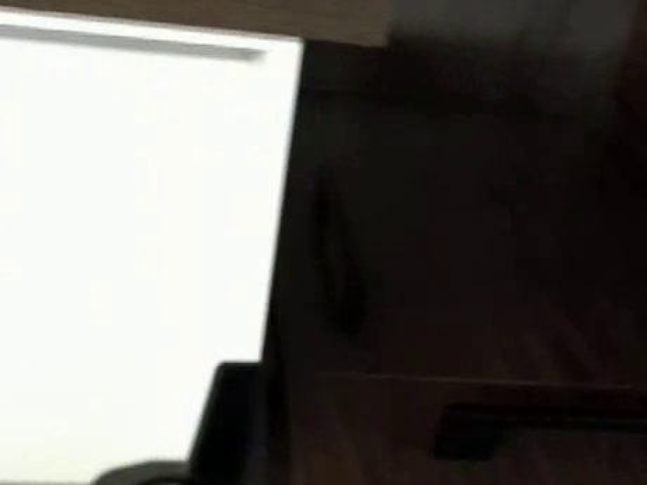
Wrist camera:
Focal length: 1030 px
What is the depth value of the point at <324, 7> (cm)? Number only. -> 39.0
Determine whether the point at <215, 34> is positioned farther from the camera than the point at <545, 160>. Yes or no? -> No
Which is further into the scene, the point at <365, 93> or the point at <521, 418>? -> point at <365, 93>
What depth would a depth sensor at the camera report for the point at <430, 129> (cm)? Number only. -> 113.4
